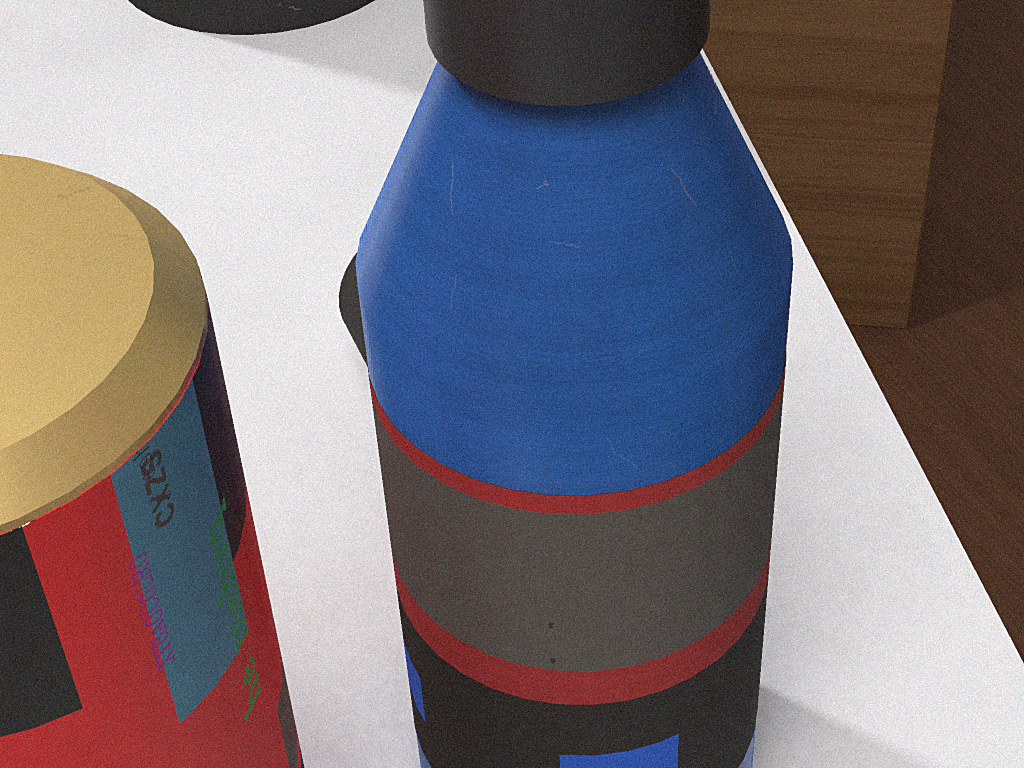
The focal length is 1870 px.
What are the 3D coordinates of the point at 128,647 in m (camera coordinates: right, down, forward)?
(-0.035, 0.024, 0.171)

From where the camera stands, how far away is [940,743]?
289 millimetres

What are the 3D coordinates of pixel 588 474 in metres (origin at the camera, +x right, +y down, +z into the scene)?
(0.009, 0.010, 0.209)

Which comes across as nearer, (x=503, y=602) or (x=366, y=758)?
(x=503, y=602)

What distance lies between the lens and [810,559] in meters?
0.316

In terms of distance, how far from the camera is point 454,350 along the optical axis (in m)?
0.203

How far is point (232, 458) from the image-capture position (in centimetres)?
18.2

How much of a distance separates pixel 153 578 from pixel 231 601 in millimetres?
17

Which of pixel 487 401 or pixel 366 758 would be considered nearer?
pixel 487 401

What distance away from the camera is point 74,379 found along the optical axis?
159 mm

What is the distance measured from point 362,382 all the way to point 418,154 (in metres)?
0.152

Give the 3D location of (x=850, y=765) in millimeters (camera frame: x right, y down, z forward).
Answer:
(52, 58, 286)

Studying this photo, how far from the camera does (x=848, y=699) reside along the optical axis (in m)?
0.295

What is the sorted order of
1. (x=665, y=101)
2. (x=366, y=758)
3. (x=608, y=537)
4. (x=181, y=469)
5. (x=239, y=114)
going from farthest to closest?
(x=239, y=114) → (x=366, y=758) → (x=608, y=537) → (x=665, y=101) → (x=181, y=469)

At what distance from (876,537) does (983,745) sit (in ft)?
0.145

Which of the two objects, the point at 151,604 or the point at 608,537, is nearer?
the point at 151,604

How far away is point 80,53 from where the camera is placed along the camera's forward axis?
0.436m

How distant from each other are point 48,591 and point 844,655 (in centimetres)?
17.1

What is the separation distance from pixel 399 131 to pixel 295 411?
87mm

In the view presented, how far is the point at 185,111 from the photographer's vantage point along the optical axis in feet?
1.369

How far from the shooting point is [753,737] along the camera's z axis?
0.908 feet

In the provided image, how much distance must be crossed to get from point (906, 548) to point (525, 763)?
9.6cm

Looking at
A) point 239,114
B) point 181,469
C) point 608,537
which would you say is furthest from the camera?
point 239,114
